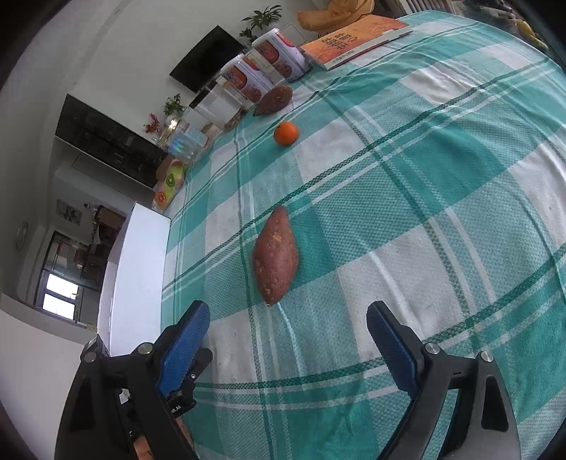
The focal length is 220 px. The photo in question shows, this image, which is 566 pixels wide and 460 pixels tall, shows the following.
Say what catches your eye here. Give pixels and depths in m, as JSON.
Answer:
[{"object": "reddish sweet potato", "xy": [276, 254], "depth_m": 0.170}, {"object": "small orange", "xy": [286, 133], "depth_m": 0.255}]

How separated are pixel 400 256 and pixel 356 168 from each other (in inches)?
3.73

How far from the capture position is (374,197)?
168 millimetres

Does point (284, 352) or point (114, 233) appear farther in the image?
point (114, 233)

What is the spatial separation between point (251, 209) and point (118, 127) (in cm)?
328.3

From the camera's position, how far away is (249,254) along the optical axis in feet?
0.77

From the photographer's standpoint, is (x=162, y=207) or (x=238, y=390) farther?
(x=162, y=207)

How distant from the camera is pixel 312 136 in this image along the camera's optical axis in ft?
0.81

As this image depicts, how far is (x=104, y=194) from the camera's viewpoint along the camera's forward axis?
3100 mm

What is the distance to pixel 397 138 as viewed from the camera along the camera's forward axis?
170 millimetres

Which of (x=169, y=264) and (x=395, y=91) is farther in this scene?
(x=169, y=264)

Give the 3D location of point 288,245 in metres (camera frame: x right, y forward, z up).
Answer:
(0.002, 0.177, -0.002)

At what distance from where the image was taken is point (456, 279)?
0.11 meters

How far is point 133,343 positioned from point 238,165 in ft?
1.14

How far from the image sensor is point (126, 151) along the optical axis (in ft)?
7.80

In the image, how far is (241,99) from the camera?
39.1 centimetres

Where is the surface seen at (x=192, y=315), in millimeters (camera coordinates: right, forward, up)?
(-45, 94, -35)

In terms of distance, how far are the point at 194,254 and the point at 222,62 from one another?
271.8 centimetres
